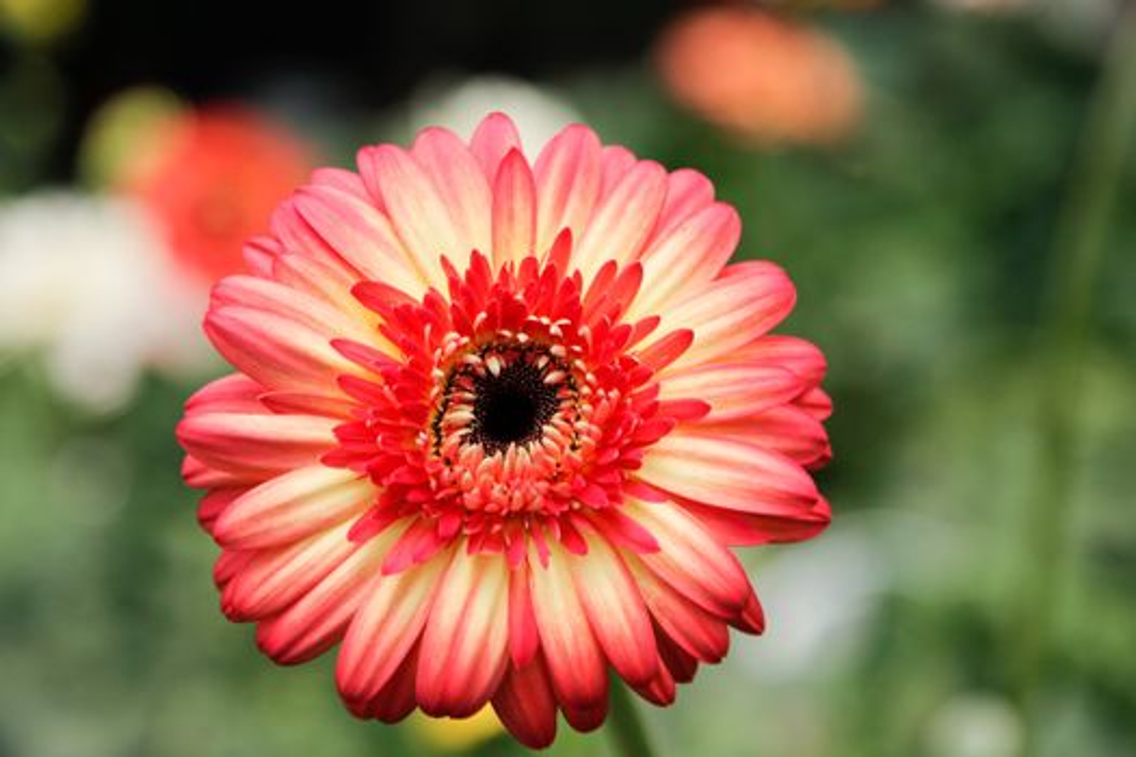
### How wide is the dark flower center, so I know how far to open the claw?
0.6 inches

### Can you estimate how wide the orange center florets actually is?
2.0 inches

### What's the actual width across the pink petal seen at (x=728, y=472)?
0.4 inches

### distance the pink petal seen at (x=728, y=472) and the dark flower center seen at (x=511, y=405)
2.0 inches

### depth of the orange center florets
12.8 inches

